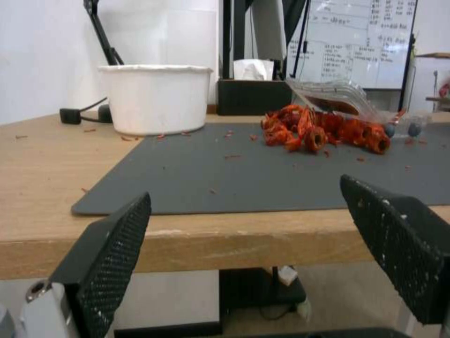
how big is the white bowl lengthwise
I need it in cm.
around 18 centimetres
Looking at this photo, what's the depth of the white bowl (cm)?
The depth is 39 centimetres.
